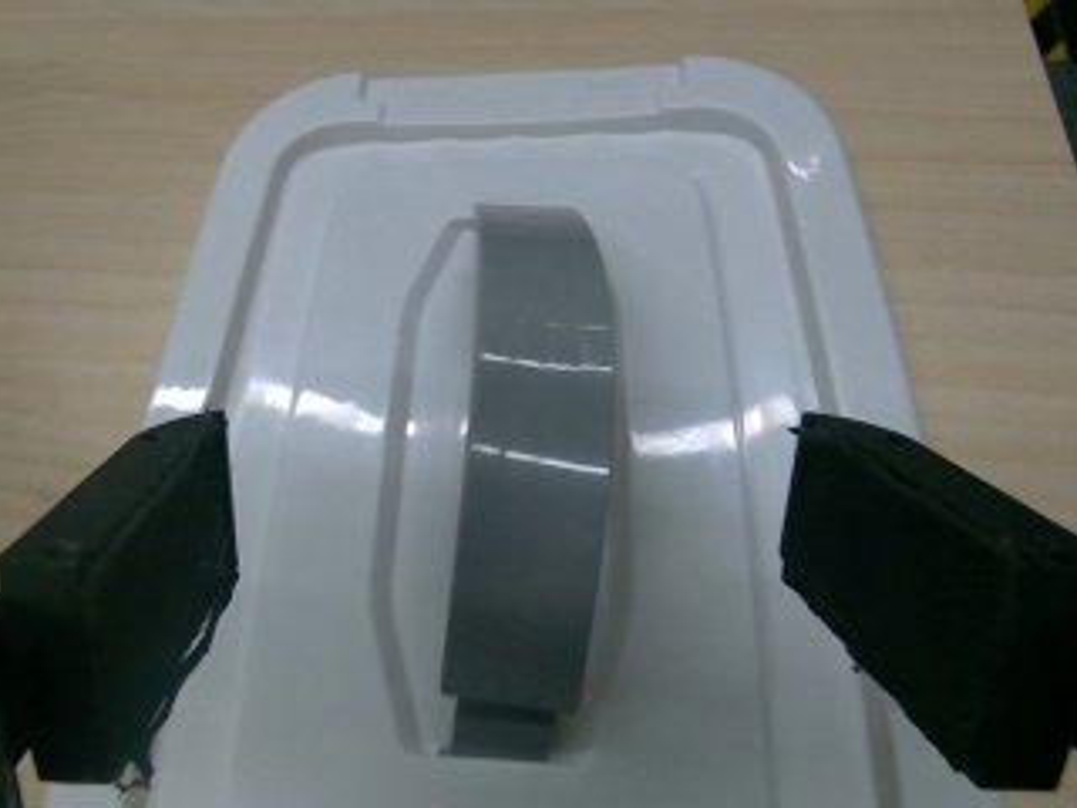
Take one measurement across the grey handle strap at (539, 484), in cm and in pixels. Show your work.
Real size ≈ 2.4 cm
Edge pixels: (461, 478), (612, 491)
Apparent size = √((612 - 461)² + (491 - 478)²) = 152 px
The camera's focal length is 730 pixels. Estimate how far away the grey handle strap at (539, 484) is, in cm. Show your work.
Depth = focal length × real size / apparent size = 730 × 2.4 / 152 = 11.5 cm
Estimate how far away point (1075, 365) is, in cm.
16.1
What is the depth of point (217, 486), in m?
0.088
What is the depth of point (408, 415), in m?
0.169
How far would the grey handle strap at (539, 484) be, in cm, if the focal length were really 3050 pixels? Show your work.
Depth = focal length × real size / apparent size = 3050 × 2.4 / 152 = 48.2 cm
